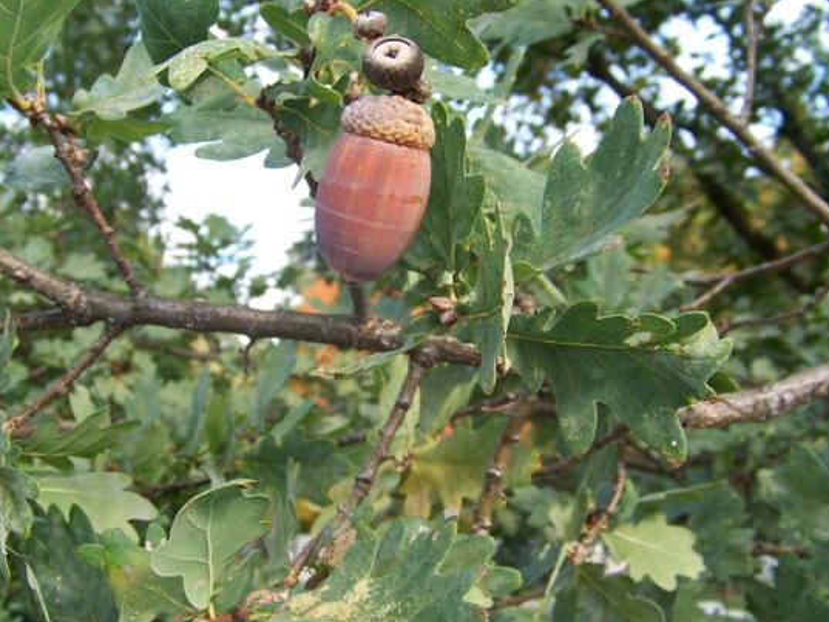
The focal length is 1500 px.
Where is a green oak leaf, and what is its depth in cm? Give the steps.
Location: (619, 369)
Endpoints: (513, 351), (707, 386)
Size in the image = sqrt((707 - 513)^2 + (386 - 351)^2) = 197 px
True size ≈ 3.4 cm
Distance = focal length * true size / size in the image = 1500 * 3.4 / 197 = 25.9 cm
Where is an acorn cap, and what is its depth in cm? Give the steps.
Location: (389, 121)
Endpoints: (345, 110), (433, 131)
Size in the image = sqrt((433 - 345)^2 + (131 - 110)^2) = 90 px
True size ≈ 1.5 cm
Distance = focal length * true size / size in the image = 1500 * 1.5 / 90 = 25.0 cm
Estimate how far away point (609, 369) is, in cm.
25.8
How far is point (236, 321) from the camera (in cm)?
29.7
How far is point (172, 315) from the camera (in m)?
0.298
